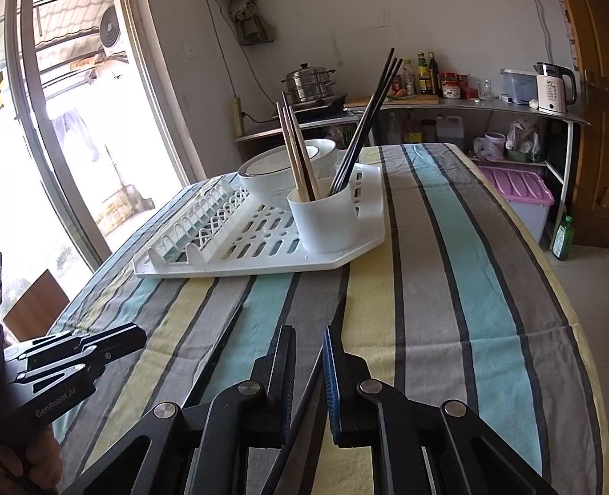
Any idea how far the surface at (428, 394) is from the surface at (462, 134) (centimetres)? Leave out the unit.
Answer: 148.7
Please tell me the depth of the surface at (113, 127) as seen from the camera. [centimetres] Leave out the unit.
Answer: 232.8
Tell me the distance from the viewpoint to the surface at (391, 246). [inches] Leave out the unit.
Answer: 11.4
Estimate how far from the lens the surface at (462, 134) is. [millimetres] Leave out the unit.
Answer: 1206
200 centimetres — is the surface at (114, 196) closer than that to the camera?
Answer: Nope.
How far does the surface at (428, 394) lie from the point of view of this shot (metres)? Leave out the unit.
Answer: 0.151
